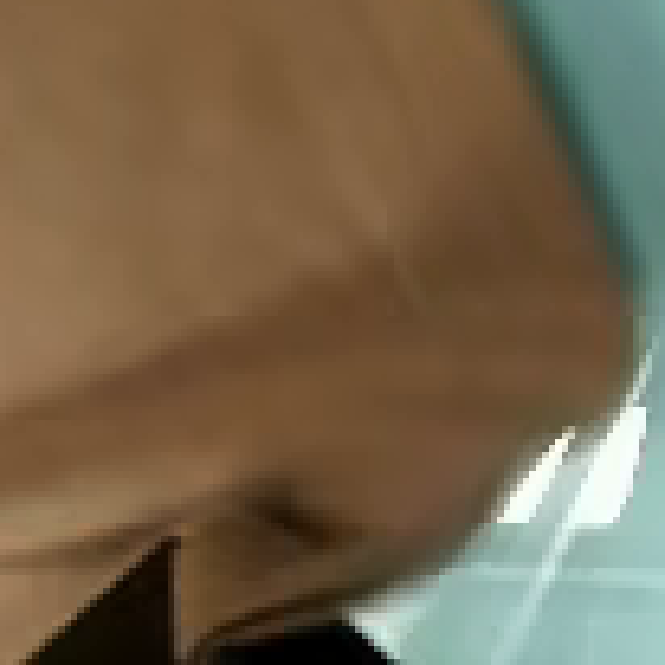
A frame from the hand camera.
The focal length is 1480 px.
The real-world distance between the point at column 545, row 67 and the point at column 119, row 3 is approximately 5 cm.
The depth of the point at column 545, row 67 is 15 cm.
The distance from the camera to the point at column 319, row 93 is 16 cm.
From the viewpoint of this photo, the point at column 203, row 203 is 17 cm away.
The distance from the point at column 54, row 41 to the point at column 300, row 100 is 3 cm.
